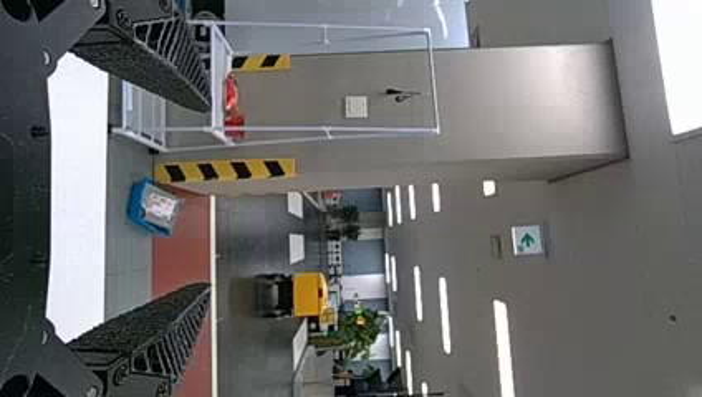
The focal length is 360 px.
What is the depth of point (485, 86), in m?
2.06
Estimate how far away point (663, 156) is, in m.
1.80
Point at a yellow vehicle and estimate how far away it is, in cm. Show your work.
Pixel: (295, 293)
Endpoints: (292, 275), (292, 315)
Apparent span = 315 - 275 = 40 px
Actual span ≈ 50.9 cm
Distance from the camera = focal length * actual span / apparent span = 360 * 50.9 / 40 = 458.1 cm
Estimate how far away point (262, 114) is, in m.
2.05
